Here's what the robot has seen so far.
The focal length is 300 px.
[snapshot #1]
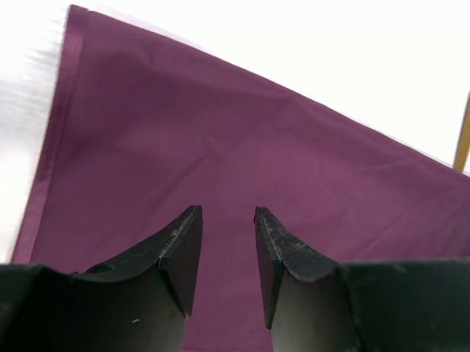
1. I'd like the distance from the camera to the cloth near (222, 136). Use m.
0.210
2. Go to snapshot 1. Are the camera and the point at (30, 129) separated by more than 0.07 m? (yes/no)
yes
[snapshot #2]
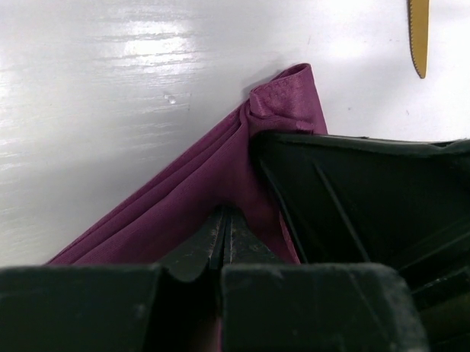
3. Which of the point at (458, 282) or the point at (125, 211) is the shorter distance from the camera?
point at (458, 282)
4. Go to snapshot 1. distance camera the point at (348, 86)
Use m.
0.232
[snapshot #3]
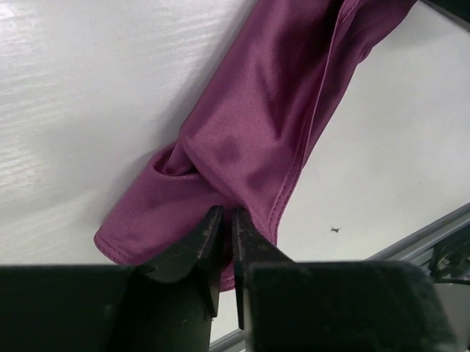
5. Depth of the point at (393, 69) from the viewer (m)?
0.225
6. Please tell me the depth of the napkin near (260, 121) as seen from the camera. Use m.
0.168
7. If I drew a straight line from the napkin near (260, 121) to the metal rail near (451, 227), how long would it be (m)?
0.376
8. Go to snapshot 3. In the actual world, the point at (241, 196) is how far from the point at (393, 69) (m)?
0.165
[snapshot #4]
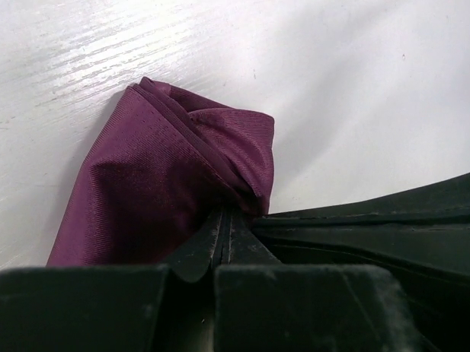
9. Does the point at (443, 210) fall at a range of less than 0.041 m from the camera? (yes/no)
no
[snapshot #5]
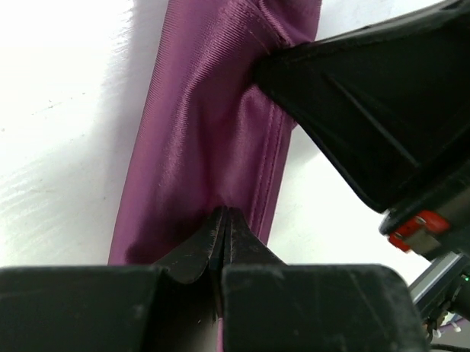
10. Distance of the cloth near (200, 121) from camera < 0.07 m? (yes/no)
no
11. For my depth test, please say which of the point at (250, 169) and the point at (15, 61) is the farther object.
point at (250, 169)
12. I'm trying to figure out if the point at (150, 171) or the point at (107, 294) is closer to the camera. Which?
point at (107, 294)
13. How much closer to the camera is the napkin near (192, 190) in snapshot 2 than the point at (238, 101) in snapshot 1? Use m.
0.075
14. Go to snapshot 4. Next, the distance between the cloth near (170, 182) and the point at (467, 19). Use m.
0.381
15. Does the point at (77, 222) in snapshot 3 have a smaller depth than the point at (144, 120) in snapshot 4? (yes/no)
no
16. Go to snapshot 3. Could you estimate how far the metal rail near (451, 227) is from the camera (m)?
0.396
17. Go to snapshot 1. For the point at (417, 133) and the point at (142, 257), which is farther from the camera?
point at (417, 133)
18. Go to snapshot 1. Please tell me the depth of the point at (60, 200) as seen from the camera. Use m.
0.190
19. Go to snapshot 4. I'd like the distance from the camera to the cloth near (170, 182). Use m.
0.121
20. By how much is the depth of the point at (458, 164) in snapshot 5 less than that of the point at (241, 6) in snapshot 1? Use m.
0.106
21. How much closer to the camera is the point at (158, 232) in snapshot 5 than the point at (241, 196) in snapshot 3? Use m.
0.024
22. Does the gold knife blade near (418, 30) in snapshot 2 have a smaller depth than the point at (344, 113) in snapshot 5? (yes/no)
no
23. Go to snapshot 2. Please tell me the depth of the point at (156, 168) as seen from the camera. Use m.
0.127
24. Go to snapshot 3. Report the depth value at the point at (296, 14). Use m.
0.159
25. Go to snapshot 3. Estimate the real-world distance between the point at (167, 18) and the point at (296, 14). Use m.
0.068
